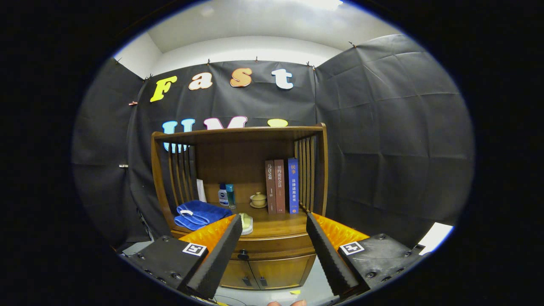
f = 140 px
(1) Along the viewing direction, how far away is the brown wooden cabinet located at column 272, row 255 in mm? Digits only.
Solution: 359
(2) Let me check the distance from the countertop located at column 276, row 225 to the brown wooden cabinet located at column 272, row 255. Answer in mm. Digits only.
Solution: 133
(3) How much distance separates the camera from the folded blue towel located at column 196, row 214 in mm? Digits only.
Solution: 406
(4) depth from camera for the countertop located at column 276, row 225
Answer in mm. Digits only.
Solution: 452
